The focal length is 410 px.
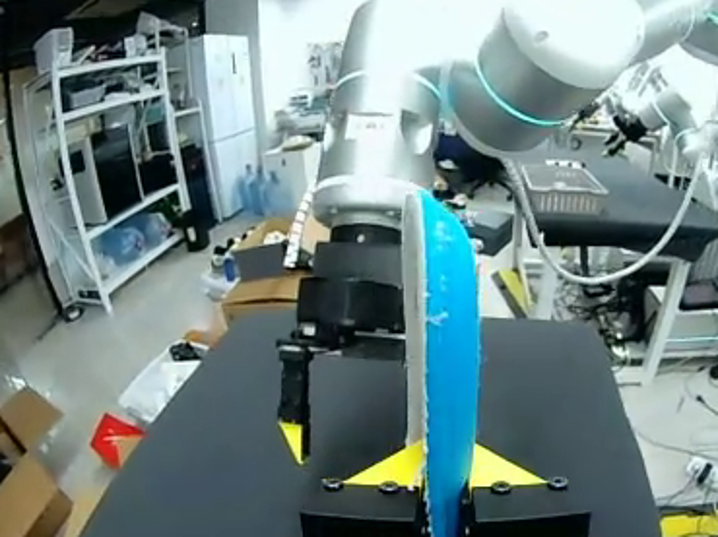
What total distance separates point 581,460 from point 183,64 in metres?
4.229

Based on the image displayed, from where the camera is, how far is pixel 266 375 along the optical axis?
0.640m

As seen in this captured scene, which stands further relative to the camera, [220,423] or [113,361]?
[113,361]

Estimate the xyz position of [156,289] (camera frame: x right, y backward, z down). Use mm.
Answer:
(-1546, -2832, 132)

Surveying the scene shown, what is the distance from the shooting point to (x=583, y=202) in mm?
1086

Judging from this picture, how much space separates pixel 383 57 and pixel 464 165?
384.0 centimetres

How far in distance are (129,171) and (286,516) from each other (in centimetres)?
313.8

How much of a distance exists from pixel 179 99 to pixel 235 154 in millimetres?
902

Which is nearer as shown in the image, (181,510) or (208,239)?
(181,510)

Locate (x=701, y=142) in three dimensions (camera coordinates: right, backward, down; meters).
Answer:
(1.034, -0.906, -0.430)

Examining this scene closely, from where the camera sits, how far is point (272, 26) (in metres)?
4.207

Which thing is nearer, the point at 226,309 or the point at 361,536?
the point at 361,536

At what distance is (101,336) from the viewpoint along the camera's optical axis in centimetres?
234.6

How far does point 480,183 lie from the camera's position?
12.628ft

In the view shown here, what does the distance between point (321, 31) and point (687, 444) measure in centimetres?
516.6

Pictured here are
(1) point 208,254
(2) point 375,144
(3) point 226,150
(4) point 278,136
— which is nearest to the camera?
(2) point 375,144

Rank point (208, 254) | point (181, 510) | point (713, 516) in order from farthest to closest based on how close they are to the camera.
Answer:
point (208, 254), point (713, 516), point (181, 510)

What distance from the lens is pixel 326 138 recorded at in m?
0.321

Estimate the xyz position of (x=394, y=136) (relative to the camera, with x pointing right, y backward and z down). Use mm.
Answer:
(24, -295, -98)

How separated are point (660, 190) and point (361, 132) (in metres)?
1.540

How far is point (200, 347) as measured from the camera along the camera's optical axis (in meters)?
1.605

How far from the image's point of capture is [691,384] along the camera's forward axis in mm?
1279

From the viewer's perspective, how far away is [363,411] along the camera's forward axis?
1.761 feet
